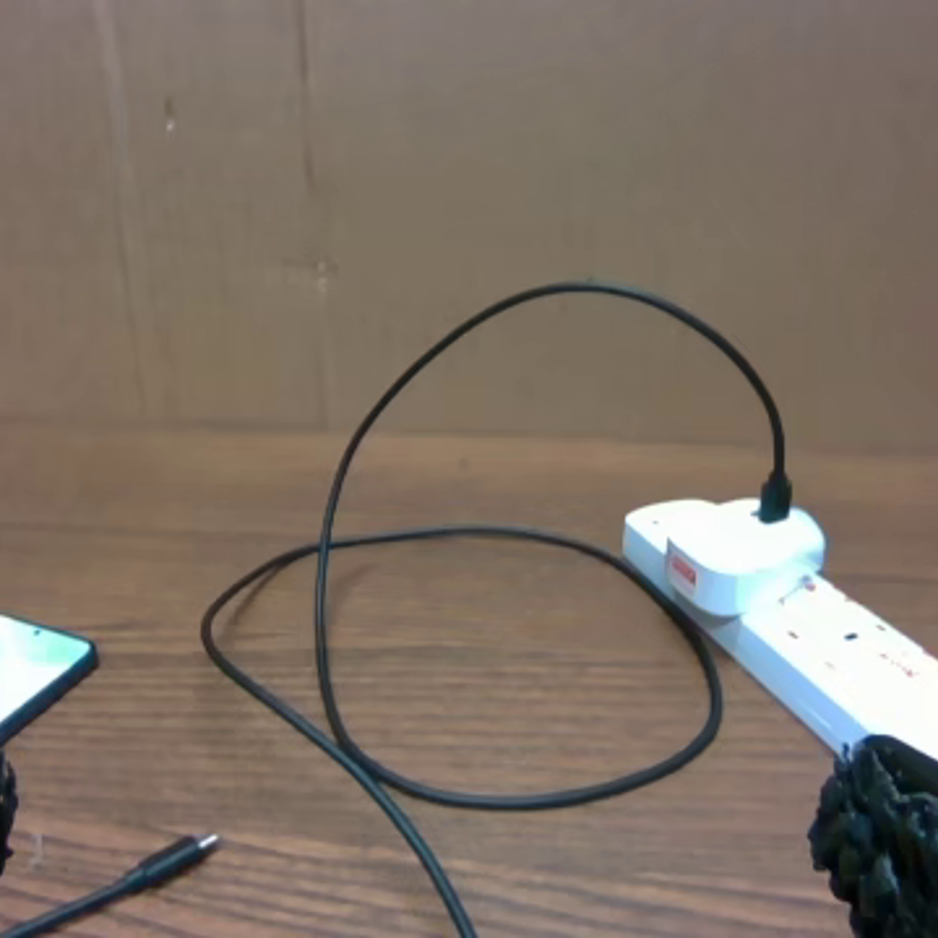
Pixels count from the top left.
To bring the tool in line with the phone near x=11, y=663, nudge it left.
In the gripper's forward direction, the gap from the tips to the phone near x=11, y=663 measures 9.7 in.
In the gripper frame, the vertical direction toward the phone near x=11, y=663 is down.
